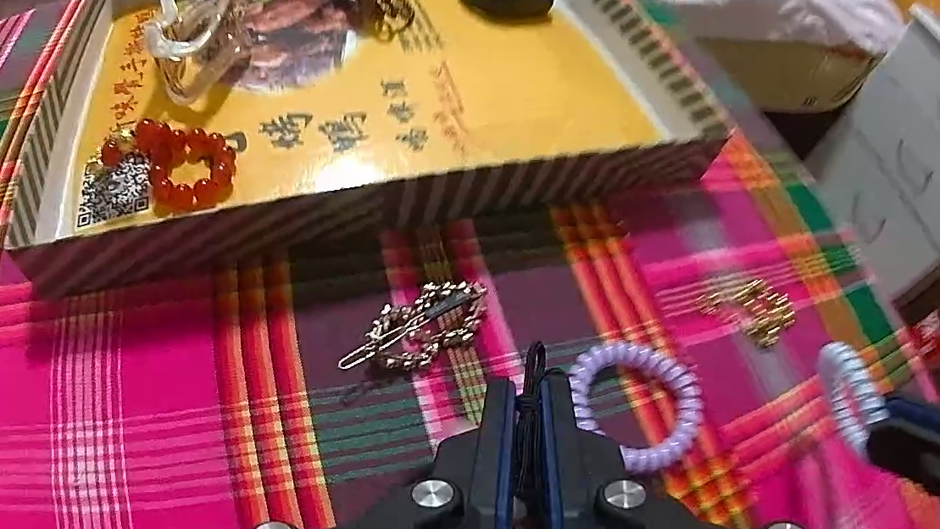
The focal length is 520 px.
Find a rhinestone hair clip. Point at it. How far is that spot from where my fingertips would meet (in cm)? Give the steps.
Where the fingertips would meet: at (530, 390), depth: about 13.1 cm
Rhinestone hair clip: at (424, 328), depth: about 18.1 cm
Forward = object depth - fingertip depth = 18.1 - 13.1 = 5.0 cm
Right of the fingertips: about -3.8 cm
Down from the fingertips: about -0.9 cm
Straight-line distance = sqrt(forward^2 + right^2 + down^2) = sqrt(5.0^2 + (-3.8)^2 + (-0.9)^2) = 6.3 cm
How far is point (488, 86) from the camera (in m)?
0.26
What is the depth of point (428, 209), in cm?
19.8
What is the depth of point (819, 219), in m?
0.29
